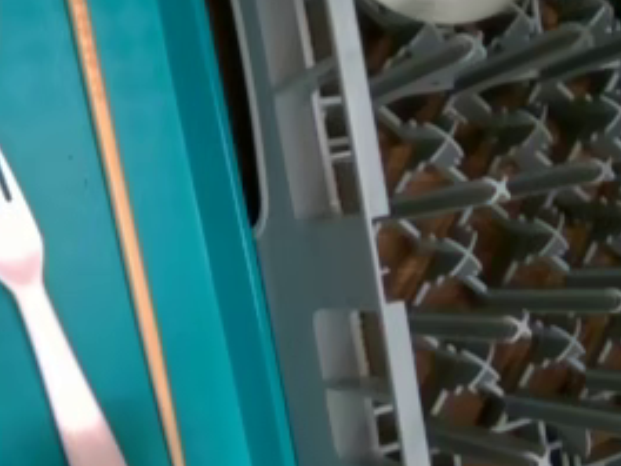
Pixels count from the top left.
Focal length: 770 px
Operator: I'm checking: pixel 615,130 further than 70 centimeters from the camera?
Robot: No.
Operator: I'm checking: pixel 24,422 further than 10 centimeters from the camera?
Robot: Yes.
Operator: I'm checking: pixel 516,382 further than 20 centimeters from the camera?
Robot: Yes.
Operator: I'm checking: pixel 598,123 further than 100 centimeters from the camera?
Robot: No.
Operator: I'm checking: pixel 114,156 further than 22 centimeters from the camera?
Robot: Yes.
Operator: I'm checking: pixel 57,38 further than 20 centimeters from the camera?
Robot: Yes.
